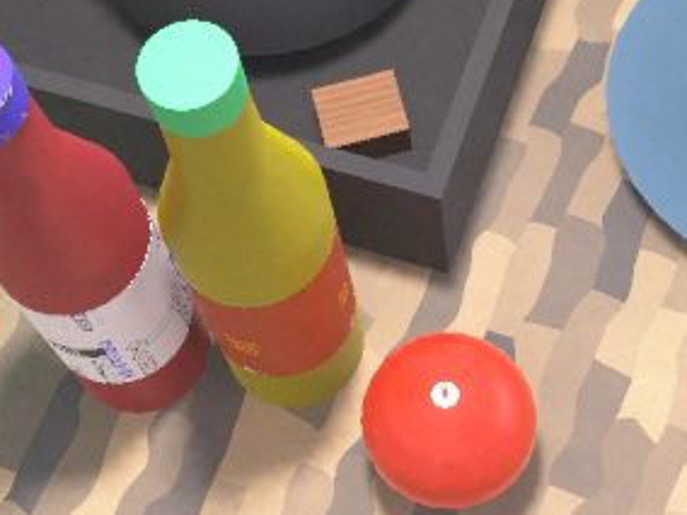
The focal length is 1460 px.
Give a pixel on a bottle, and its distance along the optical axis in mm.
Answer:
[66,233], 483 mm

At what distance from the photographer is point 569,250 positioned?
634 mm

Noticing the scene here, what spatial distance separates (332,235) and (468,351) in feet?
0.258

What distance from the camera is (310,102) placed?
0.674 meters

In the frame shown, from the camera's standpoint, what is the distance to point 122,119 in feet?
1.990

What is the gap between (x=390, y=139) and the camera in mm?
645

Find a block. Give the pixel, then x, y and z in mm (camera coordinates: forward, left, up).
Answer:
(364,117), at (645, -9, 62)

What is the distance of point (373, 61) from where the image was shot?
67.9cm

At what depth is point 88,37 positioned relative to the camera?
0.702m

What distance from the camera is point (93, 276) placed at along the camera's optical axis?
0.500 metres

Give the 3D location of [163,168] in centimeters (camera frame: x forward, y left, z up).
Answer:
(64.0, 7.9, 4.0)

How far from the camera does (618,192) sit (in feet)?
2.108

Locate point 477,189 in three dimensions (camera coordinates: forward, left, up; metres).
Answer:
(0.647, -0.059, 0.030)
